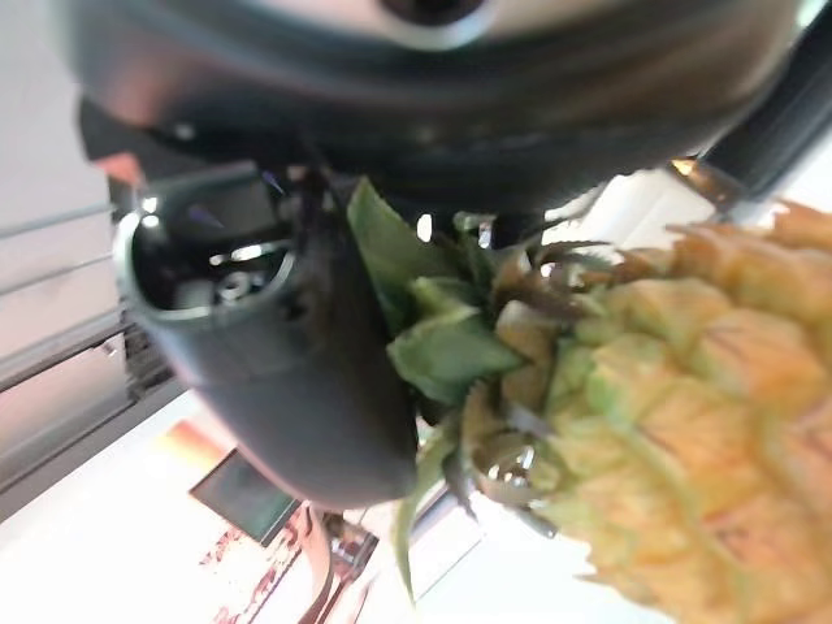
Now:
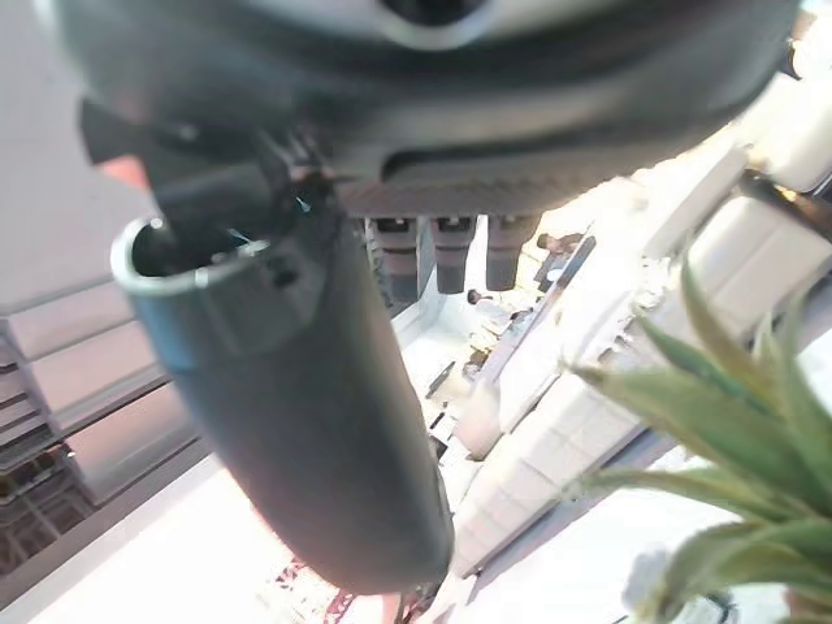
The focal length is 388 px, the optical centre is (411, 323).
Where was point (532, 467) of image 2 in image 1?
hidden
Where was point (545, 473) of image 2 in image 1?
hidden
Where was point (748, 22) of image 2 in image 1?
on the gripper
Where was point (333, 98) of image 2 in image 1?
on the gripper
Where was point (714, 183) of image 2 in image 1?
hidden
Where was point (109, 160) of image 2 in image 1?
on the gripper
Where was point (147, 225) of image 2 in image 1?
on the gripper
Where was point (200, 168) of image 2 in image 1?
on the gripper
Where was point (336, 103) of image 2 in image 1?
on the gripper
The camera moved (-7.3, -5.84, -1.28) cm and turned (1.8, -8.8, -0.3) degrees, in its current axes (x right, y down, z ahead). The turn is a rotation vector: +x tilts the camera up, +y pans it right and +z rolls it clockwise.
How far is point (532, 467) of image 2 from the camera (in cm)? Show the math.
Same point in image 1: hidden, so can't triangulate
Depth: about 148.7 cm
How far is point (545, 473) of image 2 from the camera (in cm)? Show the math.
Same point in image 1: hidden, so can't triangulate
Depth: about 147.3 cm
